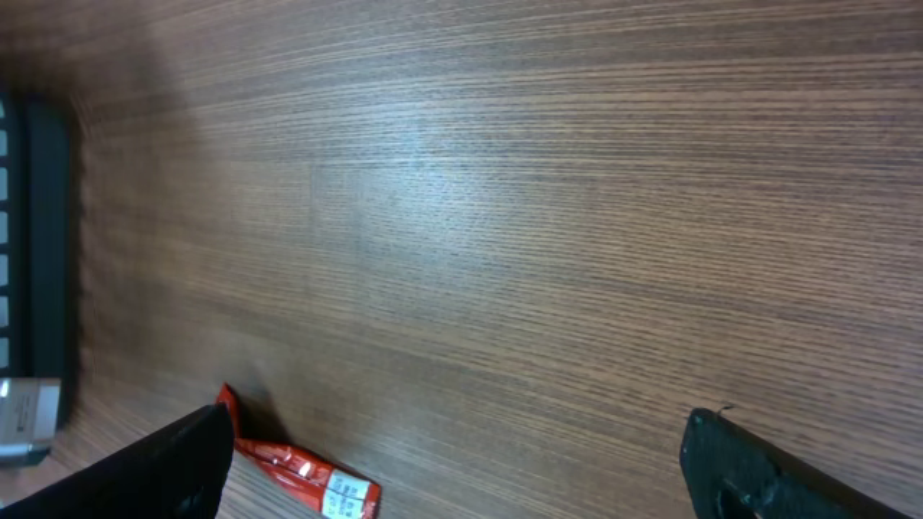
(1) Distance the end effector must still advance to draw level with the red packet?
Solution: Approx. 5.2 in
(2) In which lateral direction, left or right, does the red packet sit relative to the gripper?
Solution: Left
